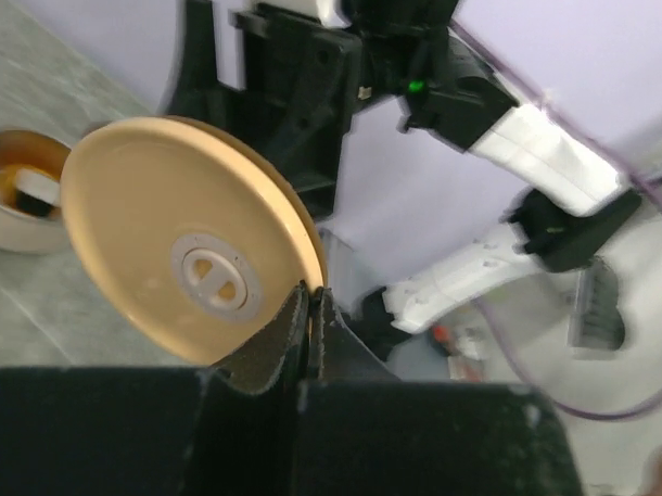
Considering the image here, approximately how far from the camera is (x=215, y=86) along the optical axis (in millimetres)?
255

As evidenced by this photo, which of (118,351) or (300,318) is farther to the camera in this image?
(118,351)

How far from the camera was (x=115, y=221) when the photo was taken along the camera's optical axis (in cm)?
18.2

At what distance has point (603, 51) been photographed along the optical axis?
0.656 meters

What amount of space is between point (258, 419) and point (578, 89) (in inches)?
32.40

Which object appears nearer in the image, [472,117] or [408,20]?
[408,20]

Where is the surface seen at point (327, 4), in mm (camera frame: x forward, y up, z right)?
(232, 134, -2)

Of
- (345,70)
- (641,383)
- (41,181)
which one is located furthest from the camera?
(641,383)

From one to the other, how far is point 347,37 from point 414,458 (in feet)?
0.697

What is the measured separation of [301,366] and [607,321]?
0.649 metres

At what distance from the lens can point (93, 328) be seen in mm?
428

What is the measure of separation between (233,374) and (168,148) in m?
0.105

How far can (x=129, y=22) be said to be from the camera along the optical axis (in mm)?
658

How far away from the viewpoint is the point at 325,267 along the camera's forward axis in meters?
0.150

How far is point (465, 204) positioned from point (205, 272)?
728 millimetres

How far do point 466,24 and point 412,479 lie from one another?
0.728 m

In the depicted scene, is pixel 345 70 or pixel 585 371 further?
pixel 585 371

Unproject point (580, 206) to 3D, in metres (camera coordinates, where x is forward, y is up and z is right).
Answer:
(0.419, 0.041, 0.248)

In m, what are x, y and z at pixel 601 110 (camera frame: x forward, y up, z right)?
(0.718, 0.236, 0.464)

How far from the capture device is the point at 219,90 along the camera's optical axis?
25.7cm

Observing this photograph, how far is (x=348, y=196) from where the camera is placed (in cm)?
84.0

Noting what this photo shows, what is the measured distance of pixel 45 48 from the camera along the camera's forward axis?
22.76 inches

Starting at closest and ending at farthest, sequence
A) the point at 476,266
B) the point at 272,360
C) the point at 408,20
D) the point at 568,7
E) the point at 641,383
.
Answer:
the point at 272,360 → the point at 408,20 → the point at 476,266 → the point at 568,7 → the point at 641,383
